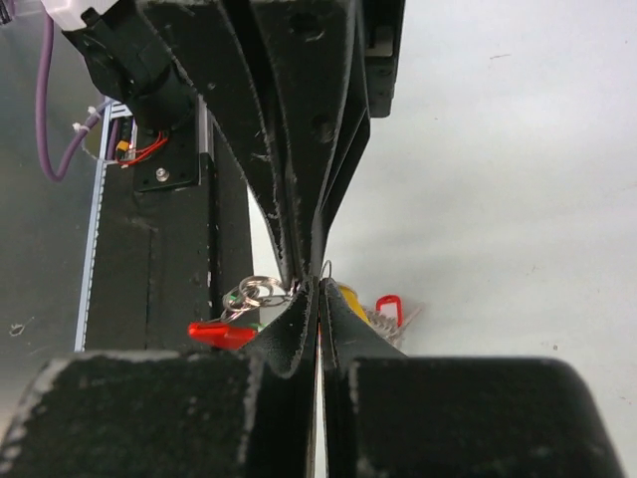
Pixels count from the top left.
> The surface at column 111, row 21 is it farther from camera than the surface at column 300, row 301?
Yes
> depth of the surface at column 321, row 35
~98 millimetres
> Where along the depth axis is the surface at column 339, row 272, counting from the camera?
~364 millimetres
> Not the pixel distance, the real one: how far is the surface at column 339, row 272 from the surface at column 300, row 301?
~250 millimetres
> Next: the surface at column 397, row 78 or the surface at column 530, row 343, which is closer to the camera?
The surface at column 530, row 343
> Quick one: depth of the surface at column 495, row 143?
~408 millimetres
